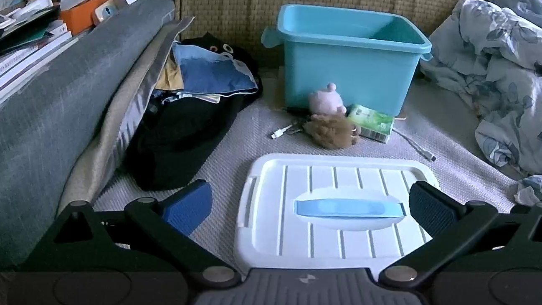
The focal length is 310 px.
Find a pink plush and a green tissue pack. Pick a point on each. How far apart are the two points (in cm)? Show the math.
Pink plush: at (325, 101), depth ≈ 48.6 cm
Green tissue pack: at (376, 126), depth ≈ 49.9 cm
Difference in the image plane ≈ 9.2 cm
Depth difference = 49.9 − 48.6 = 1.3 cm
Distance = √(difference in the image plane² + depth difference²) = √(9.2² + 1.3²) = 9.3 cm
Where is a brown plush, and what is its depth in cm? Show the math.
Pixel: (334, 131)
Opposite edges: (305, 131), (357, 132)
Span in pixels = √((357 − 305)² + (132 − 131)²) = 52 px
True span ≈ 8.1 cm
Depth = focal length × true span ÷ span in pixels = 310 × 8.1 ÷ 52 = 48.3 cm
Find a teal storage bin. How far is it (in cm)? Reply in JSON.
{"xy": [368, 52], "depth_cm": 48.5}
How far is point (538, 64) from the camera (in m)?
0.440
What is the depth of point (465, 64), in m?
0.592
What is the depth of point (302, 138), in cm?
49.6
